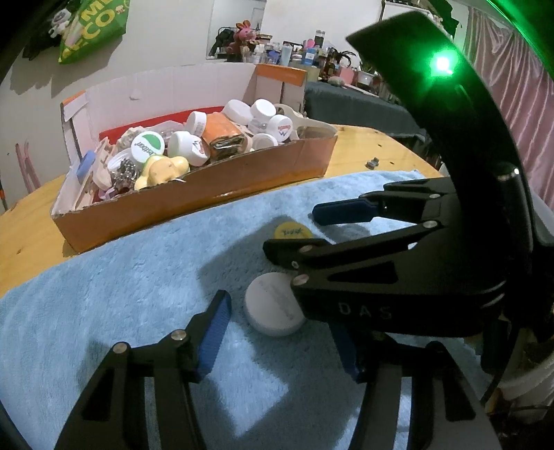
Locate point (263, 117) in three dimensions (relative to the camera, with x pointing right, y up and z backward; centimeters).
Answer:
(-1.7, 15.1, -23.0)

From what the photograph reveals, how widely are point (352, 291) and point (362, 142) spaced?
407mm

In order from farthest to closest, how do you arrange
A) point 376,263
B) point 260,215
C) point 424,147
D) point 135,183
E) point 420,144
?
1. point 424,147
2. point 420,144
3. point 260,215
4. point 135,183
5. point 376,263

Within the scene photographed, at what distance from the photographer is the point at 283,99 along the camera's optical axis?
0.252 m

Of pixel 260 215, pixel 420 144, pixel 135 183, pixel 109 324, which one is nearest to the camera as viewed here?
pixel 109 324

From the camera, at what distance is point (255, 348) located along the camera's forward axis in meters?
0.107

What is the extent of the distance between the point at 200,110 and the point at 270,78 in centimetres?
12.0

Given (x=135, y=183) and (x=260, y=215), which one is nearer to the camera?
(x=135, y=183)

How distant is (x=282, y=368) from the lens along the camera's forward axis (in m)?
0.102

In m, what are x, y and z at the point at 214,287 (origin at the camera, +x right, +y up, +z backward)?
(-0.039, -0.030, -0.128)

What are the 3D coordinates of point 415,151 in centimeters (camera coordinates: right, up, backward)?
(102.5, 66.4, -123.6)

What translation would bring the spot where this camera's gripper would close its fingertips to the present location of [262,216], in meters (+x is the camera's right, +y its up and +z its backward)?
(-0.012, 0.054, -0.044)

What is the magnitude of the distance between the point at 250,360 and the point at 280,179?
0.161 meters

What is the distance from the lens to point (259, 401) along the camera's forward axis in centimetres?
8.8

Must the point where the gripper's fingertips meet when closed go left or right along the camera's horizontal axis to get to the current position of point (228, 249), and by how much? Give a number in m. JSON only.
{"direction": "left", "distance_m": 0.034}

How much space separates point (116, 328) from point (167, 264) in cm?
5.8

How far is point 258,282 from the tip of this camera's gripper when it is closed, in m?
0.016

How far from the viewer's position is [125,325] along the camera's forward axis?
0.320ft

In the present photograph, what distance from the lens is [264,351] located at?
10.7 cm

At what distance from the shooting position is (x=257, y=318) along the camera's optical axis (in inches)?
4.26

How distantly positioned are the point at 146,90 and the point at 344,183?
0.990 ft

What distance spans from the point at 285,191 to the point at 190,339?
0.536 feet

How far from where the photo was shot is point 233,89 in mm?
275

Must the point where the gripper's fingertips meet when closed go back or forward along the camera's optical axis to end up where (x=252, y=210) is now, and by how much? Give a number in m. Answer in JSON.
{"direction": "forward", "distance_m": 0.047}

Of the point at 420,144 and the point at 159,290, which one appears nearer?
the point at 159,290

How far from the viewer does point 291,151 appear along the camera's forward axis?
173 millimetres

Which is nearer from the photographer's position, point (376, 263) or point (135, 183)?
point (376, 263)
